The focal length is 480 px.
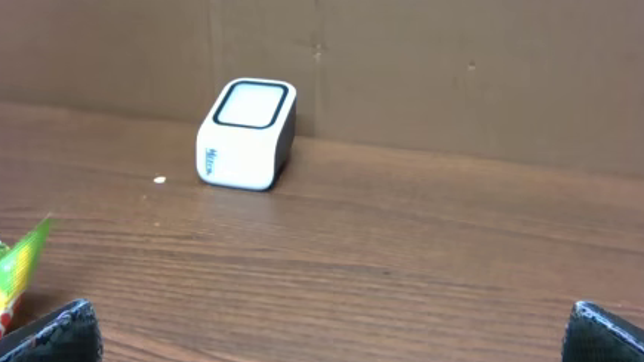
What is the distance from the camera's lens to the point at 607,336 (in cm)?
8.1

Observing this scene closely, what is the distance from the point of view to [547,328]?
35.5cm

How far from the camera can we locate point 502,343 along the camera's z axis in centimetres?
34.1

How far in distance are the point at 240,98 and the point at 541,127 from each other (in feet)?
1.196

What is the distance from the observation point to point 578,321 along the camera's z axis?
0.091 meters

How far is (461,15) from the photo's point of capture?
0.545 m

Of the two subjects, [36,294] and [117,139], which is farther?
[117,139]

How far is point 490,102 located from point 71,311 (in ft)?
1.857

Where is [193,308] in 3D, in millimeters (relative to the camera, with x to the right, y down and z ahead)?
(-96, 95, 366)

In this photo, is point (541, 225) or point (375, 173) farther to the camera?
point (375, 173)

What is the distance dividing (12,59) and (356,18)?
21.60 inches

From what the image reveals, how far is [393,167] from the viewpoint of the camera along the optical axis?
1.909 feet

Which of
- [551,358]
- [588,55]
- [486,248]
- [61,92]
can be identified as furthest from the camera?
[61,92]

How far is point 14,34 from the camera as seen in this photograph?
28.29 inches

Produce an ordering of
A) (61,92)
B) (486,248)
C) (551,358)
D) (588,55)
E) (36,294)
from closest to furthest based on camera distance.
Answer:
(551,358)
(36,294)
(486,248)
(588,55)
(61,92)

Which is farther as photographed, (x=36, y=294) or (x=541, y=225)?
(x=541, y=225)

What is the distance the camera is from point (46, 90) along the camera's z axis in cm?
74.8

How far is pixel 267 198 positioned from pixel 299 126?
0.180 metres

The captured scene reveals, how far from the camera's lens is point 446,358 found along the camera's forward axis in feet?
1.078

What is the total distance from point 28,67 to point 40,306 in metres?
0.523

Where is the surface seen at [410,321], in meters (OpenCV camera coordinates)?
(0.066, 0.103, 0.358)

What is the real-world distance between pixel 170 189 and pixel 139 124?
0.211m

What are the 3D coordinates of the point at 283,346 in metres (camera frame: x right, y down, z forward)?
(-0.026, 0.113, 0.337)
